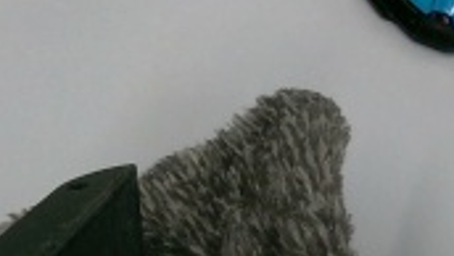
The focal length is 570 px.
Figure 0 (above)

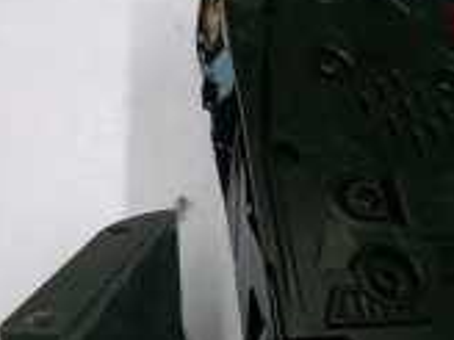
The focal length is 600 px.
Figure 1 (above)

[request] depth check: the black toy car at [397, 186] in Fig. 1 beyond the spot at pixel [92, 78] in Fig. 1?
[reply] no
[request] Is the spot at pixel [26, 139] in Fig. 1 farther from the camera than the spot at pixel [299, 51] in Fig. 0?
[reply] no
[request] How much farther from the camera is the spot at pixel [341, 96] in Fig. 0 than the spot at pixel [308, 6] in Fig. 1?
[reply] 10.0 cm
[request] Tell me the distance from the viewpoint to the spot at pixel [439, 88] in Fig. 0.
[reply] roughly 20.9 cm
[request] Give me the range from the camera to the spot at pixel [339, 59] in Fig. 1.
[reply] roughly 10.4 cm
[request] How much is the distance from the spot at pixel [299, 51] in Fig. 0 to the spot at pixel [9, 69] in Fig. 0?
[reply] roughly 10.7 cm
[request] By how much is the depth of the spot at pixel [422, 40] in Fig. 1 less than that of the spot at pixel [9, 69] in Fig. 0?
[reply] 11.4 cm
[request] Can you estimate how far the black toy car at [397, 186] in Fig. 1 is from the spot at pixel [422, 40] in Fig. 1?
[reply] roughly 3.8 cm
